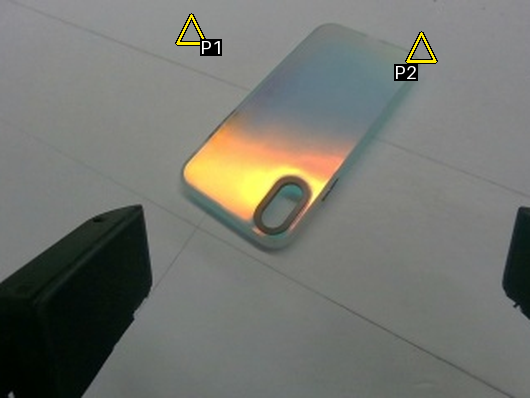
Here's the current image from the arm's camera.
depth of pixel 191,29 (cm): 26.9
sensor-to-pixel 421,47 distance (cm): 22.6
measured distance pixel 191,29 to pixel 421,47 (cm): 16.4
